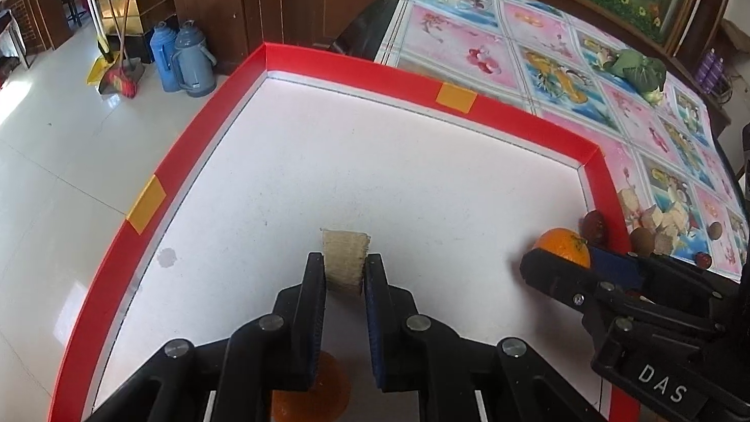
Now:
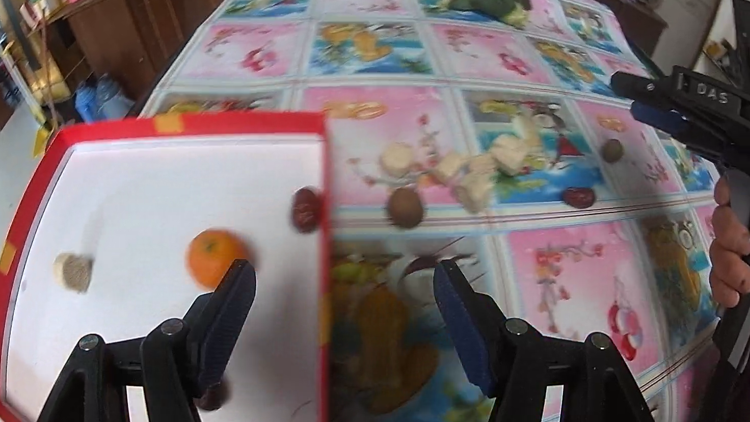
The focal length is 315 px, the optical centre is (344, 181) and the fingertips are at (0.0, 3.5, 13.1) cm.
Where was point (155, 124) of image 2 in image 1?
[438, 91]
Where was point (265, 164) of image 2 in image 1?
[545, 176]
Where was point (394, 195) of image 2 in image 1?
[634, 233]
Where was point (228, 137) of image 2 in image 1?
[507, 136]
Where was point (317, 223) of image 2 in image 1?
[605, 244]
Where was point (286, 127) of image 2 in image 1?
[561, 146]
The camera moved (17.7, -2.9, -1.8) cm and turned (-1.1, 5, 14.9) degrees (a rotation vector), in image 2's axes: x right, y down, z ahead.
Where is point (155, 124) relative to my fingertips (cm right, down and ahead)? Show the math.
In image 1: (438, 91)
Lens distortion: too large to triangulate
Depth: about 21.6 cm
Right of the camera: about -15.2 cm
Down from the camera: about -4.6 cm
Offset = (right, down, depth) - fingertips = (-15.2, -4.6, 21.6) - (0.0, 3.5, 13.1) = (-15.2, -8.1, 8.5) cm
Is that point where the fingertips would close? no
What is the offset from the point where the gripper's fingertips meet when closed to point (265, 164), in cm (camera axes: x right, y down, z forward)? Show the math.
In image 1: (545, 176)
Lens distortion: too large to triangulate
Depth: about 21.9 cm
Right of the camera: about -5.7 cm
Down from the camera: about -1.2 cm
Offset = (right, down, depth) - fingertips = (-5.7, -1.2, 21.9) - (0.0, 3.5, 13.1) = (-5.7, -4.7, 8.8) cm
Is that point where the fingertips would close? no
